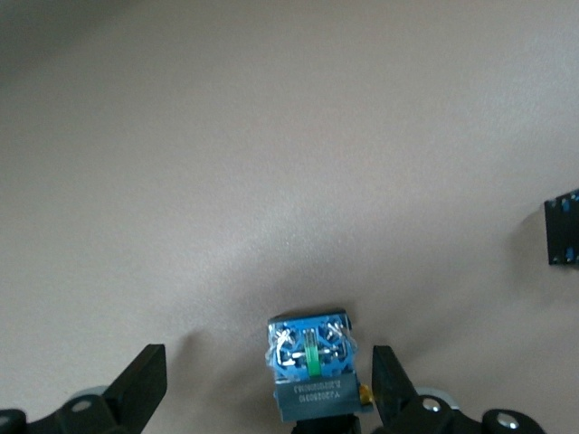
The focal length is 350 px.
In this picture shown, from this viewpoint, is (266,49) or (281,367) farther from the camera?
(266,49)

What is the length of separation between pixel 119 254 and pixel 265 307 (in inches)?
3.12

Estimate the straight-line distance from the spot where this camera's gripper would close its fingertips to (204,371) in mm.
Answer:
35

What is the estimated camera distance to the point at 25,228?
0.594 feet

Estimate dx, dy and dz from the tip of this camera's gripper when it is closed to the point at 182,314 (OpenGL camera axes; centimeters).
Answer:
(-4.4, 1.6, -0.9)

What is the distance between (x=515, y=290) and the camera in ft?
0.556

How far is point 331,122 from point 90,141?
0.128 m

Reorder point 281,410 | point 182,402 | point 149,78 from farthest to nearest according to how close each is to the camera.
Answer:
point 149,78 → point 182,402 → point 281,410

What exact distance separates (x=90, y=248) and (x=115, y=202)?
26 millimetres

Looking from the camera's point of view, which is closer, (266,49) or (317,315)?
(317,315)

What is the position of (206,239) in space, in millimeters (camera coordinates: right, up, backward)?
(-43, -9, -178)

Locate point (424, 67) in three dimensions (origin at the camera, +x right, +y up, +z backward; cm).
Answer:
(7.0, 8.2, -18.5)

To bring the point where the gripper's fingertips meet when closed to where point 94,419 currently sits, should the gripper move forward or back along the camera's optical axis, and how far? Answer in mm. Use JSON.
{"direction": "back", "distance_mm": 67}

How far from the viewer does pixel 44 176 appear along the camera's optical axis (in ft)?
0.604

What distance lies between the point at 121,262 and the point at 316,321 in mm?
103

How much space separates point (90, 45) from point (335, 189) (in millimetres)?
157

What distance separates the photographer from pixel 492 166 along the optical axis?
177 millimetres

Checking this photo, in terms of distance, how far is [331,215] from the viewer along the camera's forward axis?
0.582ft

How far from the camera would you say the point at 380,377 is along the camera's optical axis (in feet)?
0.444

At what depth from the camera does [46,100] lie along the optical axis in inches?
7.45

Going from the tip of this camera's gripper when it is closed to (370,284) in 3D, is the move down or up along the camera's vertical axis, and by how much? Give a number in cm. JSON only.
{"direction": "up", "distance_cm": 3.1}

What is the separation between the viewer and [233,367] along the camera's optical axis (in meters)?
0.169

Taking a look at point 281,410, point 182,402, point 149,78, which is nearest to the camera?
point 281,410

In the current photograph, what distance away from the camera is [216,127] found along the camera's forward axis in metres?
0.185

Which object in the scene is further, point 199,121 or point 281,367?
point 199,121

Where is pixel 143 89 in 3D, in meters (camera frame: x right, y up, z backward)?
(-0.081, 0.071, -0.188)

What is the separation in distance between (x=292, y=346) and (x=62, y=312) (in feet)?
0.389
